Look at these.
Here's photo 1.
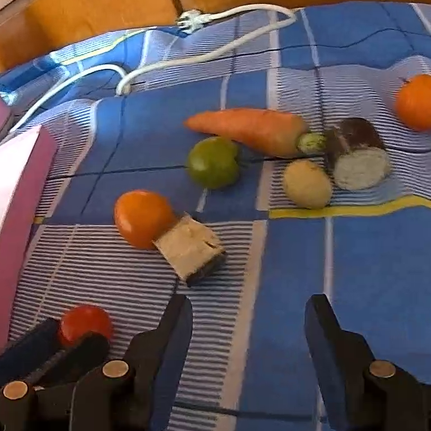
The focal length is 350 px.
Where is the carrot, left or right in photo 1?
Right.
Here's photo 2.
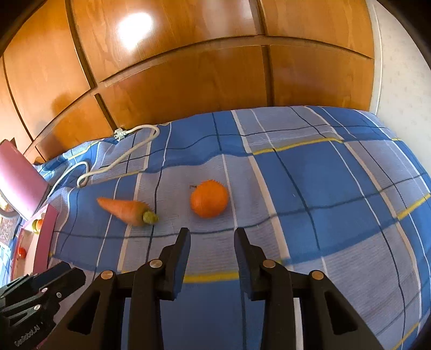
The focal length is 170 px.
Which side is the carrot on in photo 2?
Left.
